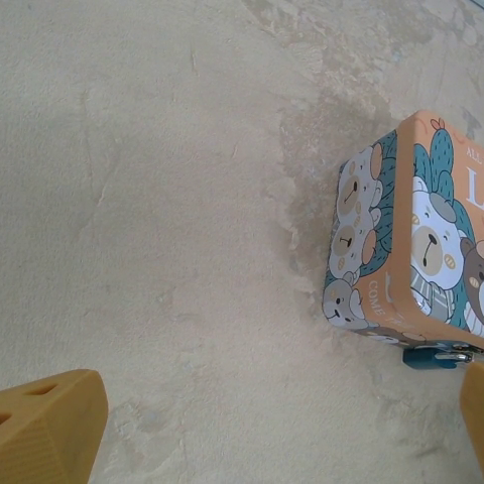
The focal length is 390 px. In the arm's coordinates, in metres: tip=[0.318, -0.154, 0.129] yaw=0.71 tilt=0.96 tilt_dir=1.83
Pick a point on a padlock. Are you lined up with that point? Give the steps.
Padlock: at (440, 355)
Going straight down, the gripper lands at: (151, 386)
Offset right in the picture ≈ 0.173 m
Offset up in the picture ≈ 0.020 m
Picture right, in the arm's axes = (cos(yaw), sin(yaw)) = (cos(0.71), sin(0.71)) = (0.758, 0.652)
Picture up, in the arm's axes = (-sin(yaw), cos(yaw)) = (-0.652, 0.758)
Move = offset right * picture right + offset up * picture up = 0.173 * (0.758, 0.652) + 0.020 * (-0.652, 0.758) = (0.118, 0.128) m
New position = tip + move = (0.318, -0.154) + (0.118, 0.128) = (0.436, -0.026) m
Distance to move = sqrt(0.118^2 + 0.128^2) = 0.174 m
Lined up (within 0.02 m)? 0.174 >= 0.02, so no
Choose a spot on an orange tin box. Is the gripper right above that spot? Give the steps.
Orange tin box: at (463, 252)
Going straight down, the gripper lands at: (151, 386)
Offset right in the picture ≈ 0.141 m
Offset up in the picture ≈ 0.071 m
Picture right, in the arm's axes = (cos(yaw), sin(yaw)) = (cos(0.71), sin(0.71)) = (0.758, 0.652)
Picture up, in the arm's axes = (-sin(yaw), cos(yaw)) = (-0.652, 0.758)
Move = offset right * picture right + offset up * picture up = 0.141 * (0.758, 0.652) + 0.071 * (-0.652, 0.758) = (0.061, 0.146) m
New position = tip + move = (0.318, -0.154) + (0.061, 0.146) = (0.379, -0.008) m
Distance to move = sqrt(0.061^2 + 0.146^2) = 0.158 m
Lined up (within 0.02 m)? 0.158 >= 0.02, so no
